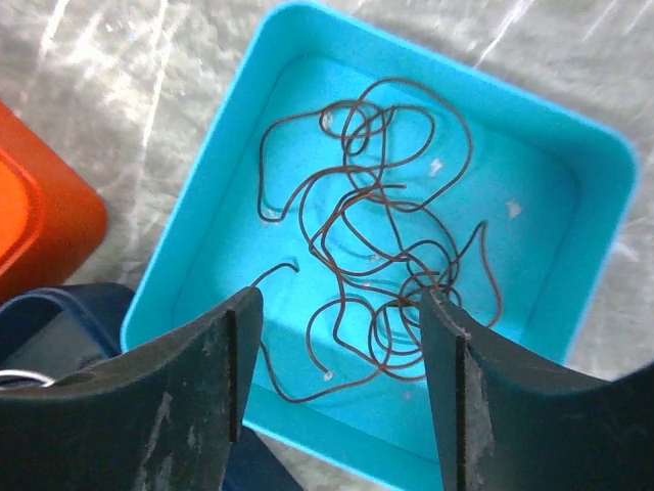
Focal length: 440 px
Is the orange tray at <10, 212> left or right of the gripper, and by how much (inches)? left: 7.5
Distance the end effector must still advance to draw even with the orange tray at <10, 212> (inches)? 3.6
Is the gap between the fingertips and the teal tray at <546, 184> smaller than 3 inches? no
